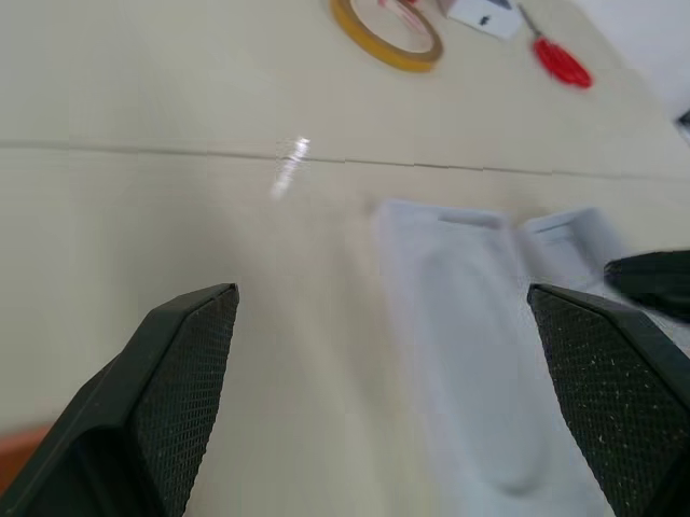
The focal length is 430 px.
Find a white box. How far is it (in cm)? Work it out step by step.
Location: (497, 18)
Edge pixels: (456, 19), (522, 19)
Apparent size = 522 - 456 = 66 px
Actual size ≈ 7.5 cm
Depth = focal length × actual size / apparent size = 430 × 7.5 / 66 = 48.9 cm
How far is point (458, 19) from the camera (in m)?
0.469
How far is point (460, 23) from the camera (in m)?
0.479
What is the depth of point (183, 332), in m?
0.070
